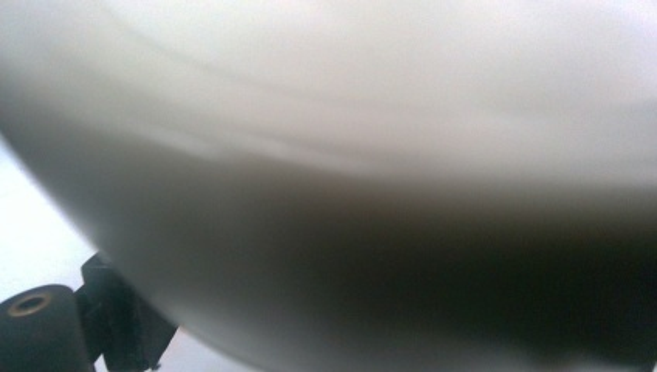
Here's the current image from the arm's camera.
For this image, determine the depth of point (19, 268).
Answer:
18.1 cm
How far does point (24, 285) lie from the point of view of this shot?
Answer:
17.5 cm
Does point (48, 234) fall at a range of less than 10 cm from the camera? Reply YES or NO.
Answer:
NO
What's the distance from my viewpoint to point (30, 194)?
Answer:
21.5 cm
